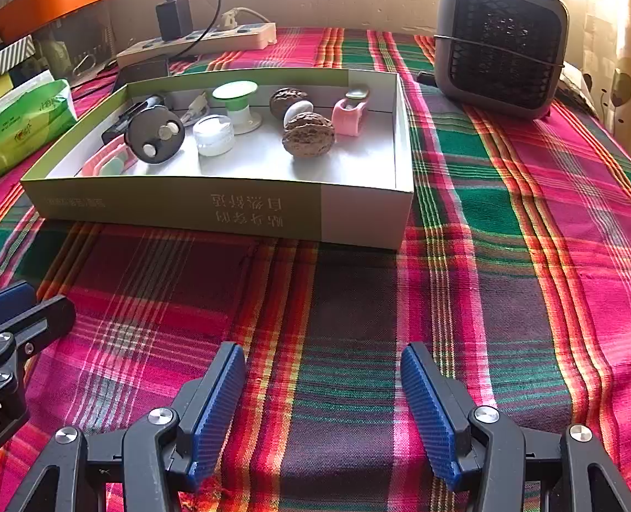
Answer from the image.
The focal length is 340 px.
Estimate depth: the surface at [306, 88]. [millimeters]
241 millimeters from the camera.
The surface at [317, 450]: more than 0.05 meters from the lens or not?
Yes
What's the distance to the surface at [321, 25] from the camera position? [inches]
I'd estimate 19.6 inches.
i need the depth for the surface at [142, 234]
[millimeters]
Roughly 169 millimeters from the viewpoint.
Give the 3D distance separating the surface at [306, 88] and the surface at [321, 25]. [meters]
That's roughly 0.379 meters.
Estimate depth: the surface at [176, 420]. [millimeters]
It's about 72 millimeters away.
